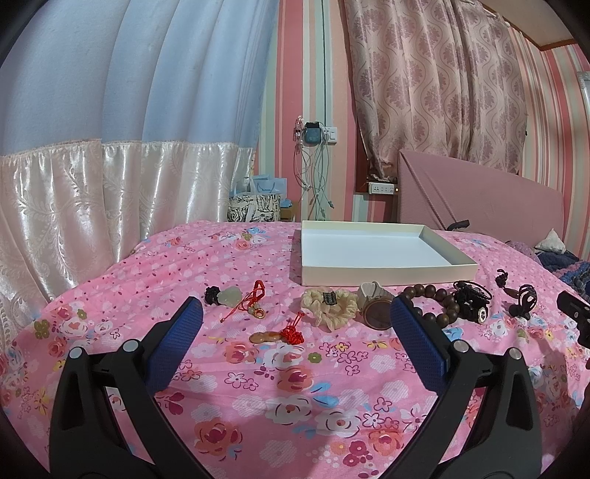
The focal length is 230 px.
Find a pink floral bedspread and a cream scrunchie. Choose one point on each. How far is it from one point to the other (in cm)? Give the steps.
Pink floral bedspread: at (332, 405), depth ≈ 14.4 cm
Cream scrunchie: at (335, 316), depth ≈ 24.9 cm
Offset in the image plane ≈ 4.6 cm
Depth offset = 24.9 - 14.4 = 10.5 cm
Straight-line distance = √(offset in the image plane² + depth offset²) = √(4.6² + 10.5²) = 11.5 cm
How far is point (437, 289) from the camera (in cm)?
30.6
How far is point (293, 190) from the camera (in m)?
1.261
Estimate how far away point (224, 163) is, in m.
0.691
